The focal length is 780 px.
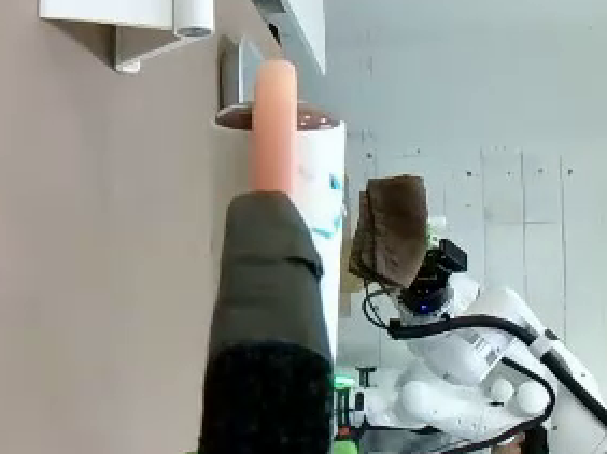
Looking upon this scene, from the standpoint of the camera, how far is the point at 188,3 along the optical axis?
0.475 meters

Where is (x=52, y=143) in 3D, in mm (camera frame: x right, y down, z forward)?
(-154, -54, 460)

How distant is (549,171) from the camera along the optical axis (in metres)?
4.090

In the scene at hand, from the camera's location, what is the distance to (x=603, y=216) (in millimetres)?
4012

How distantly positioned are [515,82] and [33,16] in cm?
404.0

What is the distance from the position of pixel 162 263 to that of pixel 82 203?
6.42 inches

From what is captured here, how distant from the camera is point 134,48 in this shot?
556mm

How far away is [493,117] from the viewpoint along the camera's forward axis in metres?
4.179

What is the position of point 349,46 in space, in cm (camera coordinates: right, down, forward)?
(27.0, -104.0, 437.6)

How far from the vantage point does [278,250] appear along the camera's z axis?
0.131 metres

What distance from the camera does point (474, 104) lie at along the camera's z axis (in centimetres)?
420.6

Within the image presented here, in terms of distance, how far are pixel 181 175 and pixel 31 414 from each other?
1.126 feet

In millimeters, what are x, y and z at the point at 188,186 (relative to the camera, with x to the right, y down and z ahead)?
(-110, -40, 742)

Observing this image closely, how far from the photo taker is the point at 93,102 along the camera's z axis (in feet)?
1.715

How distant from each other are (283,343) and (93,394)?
438 millimetres

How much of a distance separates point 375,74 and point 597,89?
4.111ft

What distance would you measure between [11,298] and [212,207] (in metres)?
0.421

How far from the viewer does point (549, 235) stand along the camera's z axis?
404.0cm
